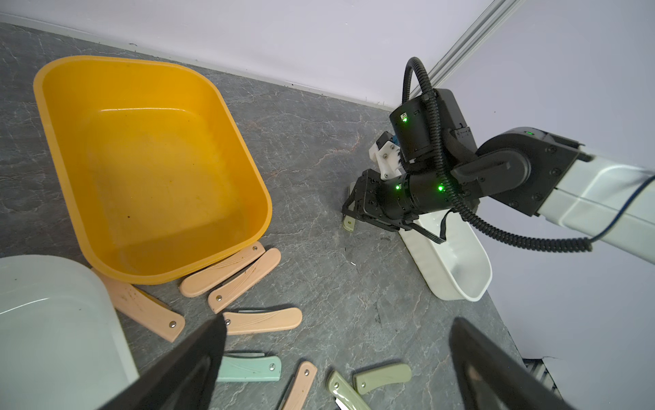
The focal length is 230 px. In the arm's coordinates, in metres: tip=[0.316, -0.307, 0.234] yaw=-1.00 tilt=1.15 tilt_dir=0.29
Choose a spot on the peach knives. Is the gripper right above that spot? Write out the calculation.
Peach knives: at (244, 274)
Where the gripper would land: (227, 357)
Gap right in the picture ≈ -0.002 m
Gap up in the picture ≈ 0.081 m
Picture right, in the arm's axes = (cos(yaw), sin(yaw)) = (cos(-1.00), sin(-1.00)) = (0.540, -0.841)
Picture up, in the arm's axes = (-sin(yaw), cos(yaw)) = (0.841, 0.540)
Move = gap right * picture right + gap up * picture up = -0.002 * (0.540, -0.841) + 0.081 * (0.841, 0.540) = (0.067, 0.045) m
Goal = tip + move = (0.316, -0.307) + (0.067, 0.045) = (0.383, -0.262) m
Length of the move = sqrt(0.067^2 + 0.045^2) = 0.081 m
Lined up (within 0.02 m)? 0.081 >= 0.02, so no
